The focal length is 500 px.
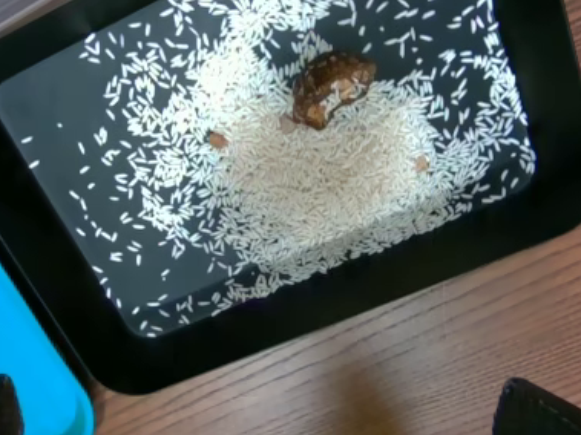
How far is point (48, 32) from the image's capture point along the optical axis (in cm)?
22.6

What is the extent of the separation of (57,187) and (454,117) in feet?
0.702

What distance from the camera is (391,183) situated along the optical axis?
27.1cm

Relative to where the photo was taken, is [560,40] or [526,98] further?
[526,98]

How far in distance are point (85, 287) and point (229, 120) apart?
0.413 ft

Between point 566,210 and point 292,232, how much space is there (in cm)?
13.8

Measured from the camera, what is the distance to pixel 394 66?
0.252 m

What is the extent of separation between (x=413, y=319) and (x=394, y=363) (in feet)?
0.106

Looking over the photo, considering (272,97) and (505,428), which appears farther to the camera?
(272,97)

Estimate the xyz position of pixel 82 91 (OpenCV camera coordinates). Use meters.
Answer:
(-0.106, -0.065, 0.247)

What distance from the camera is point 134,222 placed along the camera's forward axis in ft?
0.889

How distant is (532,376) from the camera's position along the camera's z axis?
1.052 ft

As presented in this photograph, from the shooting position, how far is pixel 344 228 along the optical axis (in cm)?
27.9

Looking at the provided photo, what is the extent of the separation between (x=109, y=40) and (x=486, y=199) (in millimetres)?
214

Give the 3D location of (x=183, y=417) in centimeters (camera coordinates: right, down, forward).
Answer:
(-7.0, 13.0, 31.7)

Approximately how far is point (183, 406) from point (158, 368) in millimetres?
51

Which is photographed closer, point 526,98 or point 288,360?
point 526,98

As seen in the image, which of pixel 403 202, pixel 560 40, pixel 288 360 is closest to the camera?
pixel 560 40

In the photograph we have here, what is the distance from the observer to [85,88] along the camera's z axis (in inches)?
9.69

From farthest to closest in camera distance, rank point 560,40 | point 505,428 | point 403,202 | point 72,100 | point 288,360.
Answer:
1. point 288,360
2. point 403,202
3. point 72,100
4. point 560,40
5. point 505,428

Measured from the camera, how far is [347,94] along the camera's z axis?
238mm

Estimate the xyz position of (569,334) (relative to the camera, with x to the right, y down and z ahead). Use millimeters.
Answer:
(169, 71, 312)

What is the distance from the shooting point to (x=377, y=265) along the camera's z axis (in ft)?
0.926
